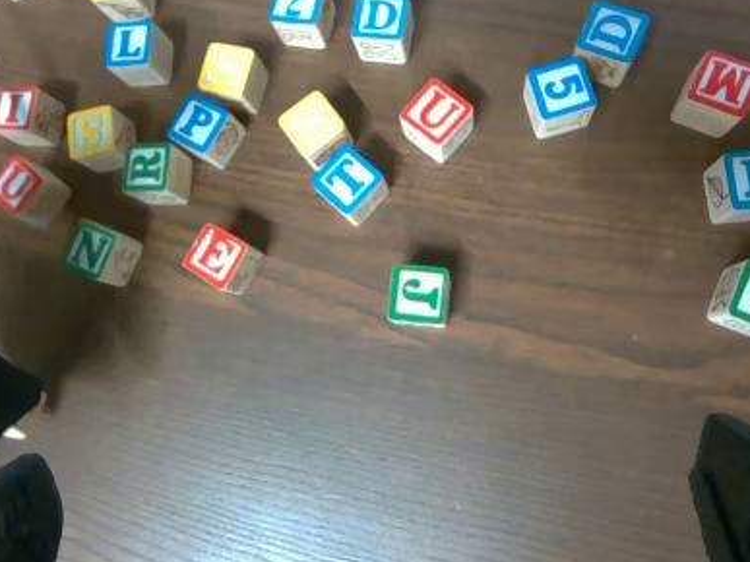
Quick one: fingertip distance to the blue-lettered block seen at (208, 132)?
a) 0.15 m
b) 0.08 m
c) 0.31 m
c
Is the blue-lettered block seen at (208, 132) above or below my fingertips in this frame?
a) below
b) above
b
